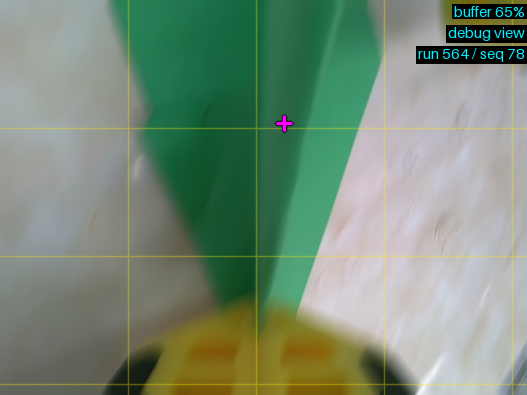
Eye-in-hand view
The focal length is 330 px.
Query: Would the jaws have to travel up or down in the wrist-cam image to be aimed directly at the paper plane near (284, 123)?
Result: The gripper should go up.
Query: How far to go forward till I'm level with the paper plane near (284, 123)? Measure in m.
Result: The paper plane near (284, 123) is 0.03 m ahead.
